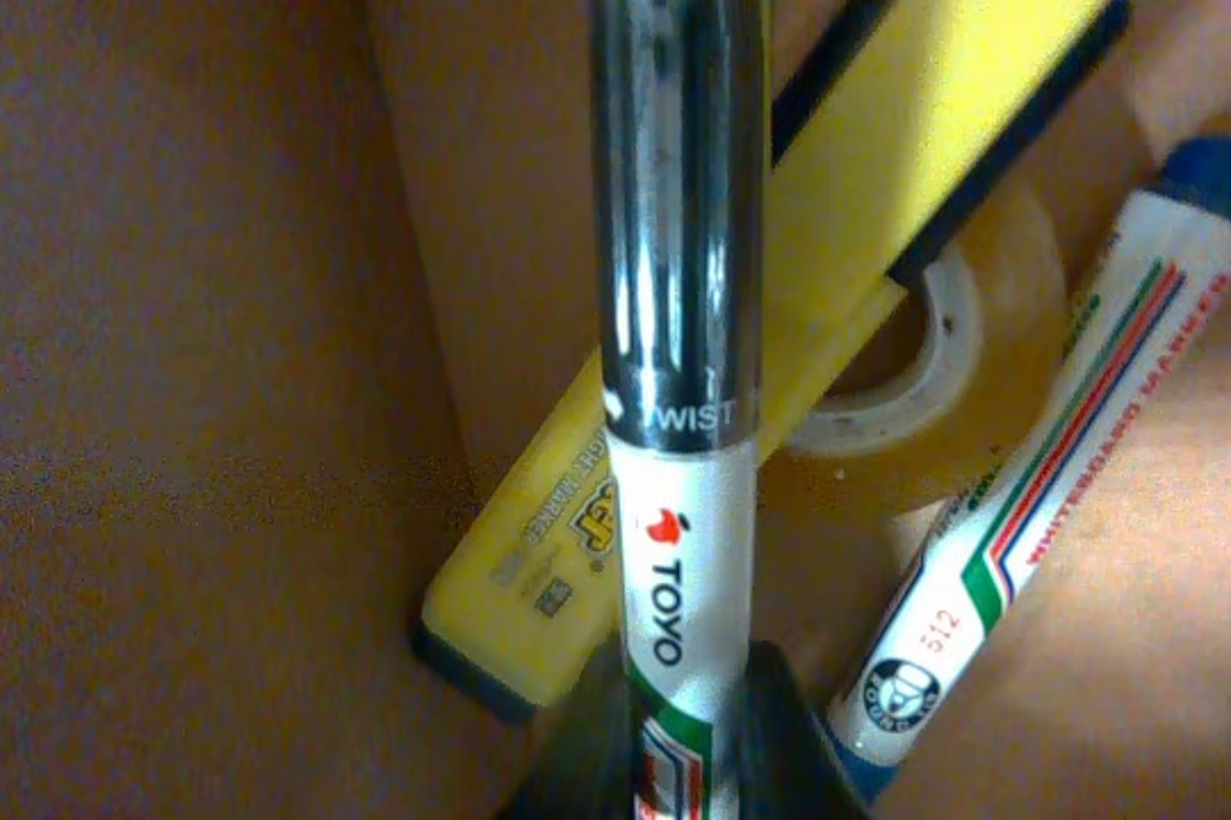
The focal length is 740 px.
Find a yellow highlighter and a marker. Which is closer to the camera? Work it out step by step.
Yellow highlighter: at (933, 83), depth: about 7.4 cm
Marker: at (680, 48), depth: about 5.2 cm
Comparison: 5.2 < 7.4
Answer: marker
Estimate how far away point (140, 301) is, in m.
0.075
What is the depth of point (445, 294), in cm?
12.4
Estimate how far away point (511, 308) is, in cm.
12.3
